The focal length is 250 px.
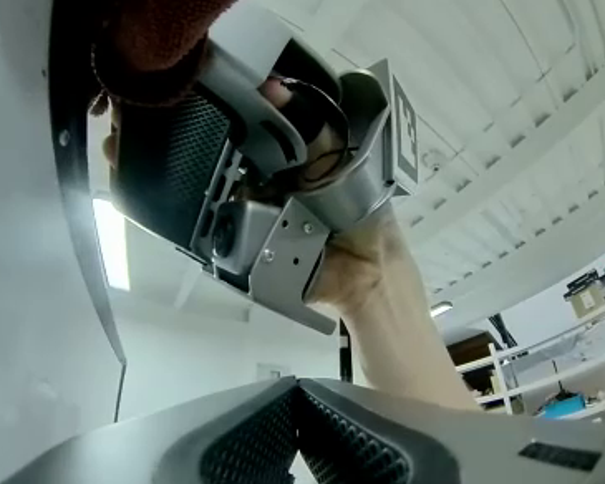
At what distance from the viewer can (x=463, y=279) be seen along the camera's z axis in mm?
2875

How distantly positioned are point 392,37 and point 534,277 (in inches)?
133.17

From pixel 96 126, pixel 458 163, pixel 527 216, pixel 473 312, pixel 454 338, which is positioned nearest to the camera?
pixel 96 126

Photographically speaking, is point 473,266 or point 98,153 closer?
point 98,153

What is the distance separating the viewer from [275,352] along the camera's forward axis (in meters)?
2.869

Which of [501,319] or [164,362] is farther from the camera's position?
[501,319]

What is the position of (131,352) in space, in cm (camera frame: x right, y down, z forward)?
(-178.0, 114.4, 218.5)

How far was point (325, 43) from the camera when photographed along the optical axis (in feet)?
3.053

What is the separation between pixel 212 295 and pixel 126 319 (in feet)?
3.313

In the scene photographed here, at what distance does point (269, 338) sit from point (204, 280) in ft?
3.503

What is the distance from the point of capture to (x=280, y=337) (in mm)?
3028

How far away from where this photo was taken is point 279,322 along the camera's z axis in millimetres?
3144

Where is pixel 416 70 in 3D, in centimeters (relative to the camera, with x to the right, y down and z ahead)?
(55.2, -83.5, 102.1)

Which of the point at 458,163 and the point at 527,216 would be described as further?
the point at 527,216

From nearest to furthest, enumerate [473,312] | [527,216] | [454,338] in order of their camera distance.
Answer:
1. [527,216]
2. [473,312]
3. [454,338]

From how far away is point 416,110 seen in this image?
1.194 metres

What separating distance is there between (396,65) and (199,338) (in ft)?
9.921

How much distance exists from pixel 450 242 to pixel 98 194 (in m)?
2.728

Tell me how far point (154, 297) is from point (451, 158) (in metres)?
3.153

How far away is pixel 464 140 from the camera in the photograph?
1.330 meters

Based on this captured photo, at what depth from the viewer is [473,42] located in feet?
2.868

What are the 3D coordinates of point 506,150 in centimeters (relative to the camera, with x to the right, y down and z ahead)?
(136.9, -62.7, 136.5)

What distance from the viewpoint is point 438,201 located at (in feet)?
5.809
